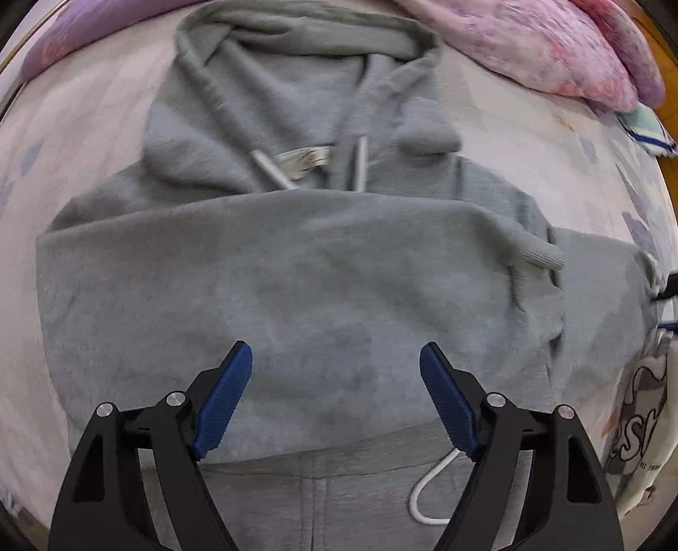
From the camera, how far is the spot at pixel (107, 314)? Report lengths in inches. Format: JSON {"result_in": 6.1}
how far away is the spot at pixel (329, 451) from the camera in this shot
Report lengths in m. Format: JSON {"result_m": 0.163}
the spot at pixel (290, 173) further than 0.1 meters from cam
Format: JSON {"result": true}
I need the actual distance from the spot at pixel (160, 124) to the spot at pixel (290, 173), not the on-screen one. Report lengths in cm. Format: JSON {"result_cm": 14.6}
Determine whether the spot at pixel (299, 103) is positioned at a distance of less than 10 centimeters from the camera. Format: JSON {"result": false}
